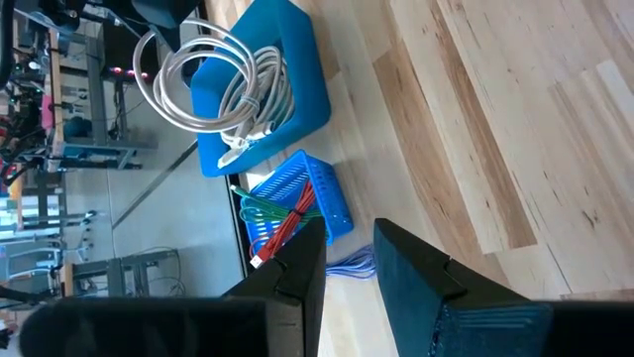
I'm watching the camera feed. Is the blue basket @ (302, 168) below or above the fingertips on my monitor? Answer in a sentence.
In the picture, the blue basket @ (302, 168) is above the fingertips.
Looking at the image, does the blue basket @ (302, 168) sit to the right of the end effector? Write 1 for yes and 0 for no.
0
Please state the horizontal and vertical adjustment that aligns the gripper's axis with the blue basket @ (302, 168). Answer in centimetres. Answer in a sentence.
It's 3.1 cm to the left and 6.2 cm down.
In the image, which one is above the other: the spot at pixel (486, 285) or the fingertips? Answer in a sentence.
The fingertips appear above the spot at pixel (486, 285) in the image.
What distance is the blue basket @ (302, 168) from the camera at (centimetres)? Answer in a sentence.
That's 38.9 cm.
